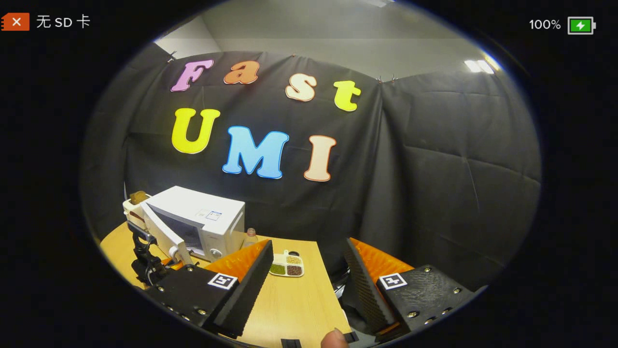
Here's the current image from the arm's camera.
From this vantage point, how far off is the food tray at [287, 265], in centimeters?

54.6 centimeters.

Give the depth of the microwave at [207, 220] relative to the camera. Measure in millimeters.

Somewhere near 416 millimeters.

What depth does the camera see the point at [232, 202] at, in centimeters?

Somewhere near 59.6 centimeters.

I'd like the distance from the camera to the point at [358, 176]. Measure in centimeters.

Its depth is about 94.4 centimeters.

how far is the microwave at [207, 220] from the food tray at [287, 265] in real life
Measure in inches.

That's roughly 14.8 inches.

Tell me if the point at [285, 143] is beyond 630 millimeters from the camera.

yes

